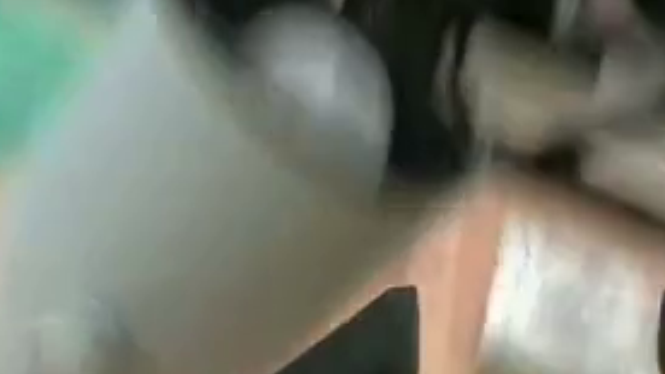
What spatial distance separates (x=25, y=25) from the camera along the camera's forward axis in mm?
561

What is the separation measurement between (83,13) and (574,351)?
0.42 meters

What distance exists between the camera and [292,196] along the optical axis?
0.17 m

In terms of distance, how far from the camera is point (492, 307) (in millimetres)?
466

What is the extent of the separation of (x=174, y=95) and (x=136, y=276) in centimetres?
4.3

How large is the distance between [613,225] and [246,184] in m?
0.52

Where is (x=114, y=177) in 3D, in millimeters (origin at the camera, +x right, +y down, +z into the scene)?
(-47, -2, 183)

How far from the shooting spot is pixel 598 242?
23.22 inches

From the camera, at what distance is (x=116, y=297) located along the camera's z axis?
189 mm

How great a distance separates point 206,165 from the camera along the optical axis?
173 mm

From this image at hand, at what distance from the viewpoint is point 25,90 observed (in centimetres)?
49.4

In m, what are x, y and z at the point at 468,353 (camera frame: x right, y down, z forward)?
(0.076, 0.092, 0.424)

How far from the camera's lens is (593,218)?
2.056 feet

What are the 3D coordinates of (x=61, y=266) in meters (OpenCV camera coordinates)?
(-0.061, 0.018, 0.193)

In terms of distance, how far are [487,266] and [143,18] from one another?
0.37 meters

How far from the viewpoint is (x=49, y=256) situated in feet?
0.64
